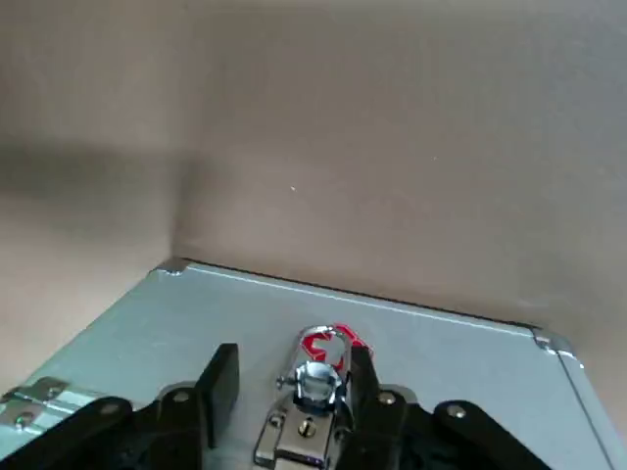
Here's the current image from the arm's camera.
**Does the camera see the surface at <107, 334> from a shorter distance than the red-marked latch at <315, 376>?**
No.

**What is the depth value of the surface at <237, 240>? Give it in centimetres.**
Estimated at 23.8 centimetres.

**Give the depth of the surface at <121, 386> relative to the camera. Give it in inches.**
I'd estimate 6.2 inches.

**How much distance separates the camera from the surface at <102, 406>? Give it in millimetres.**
It's roughly 100 millimetres from the lens.

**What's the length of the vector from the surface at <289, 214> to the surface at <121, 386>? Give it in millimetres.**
I'd say 119 millimetres.

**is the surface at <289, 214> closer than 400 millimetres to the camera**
Yes.

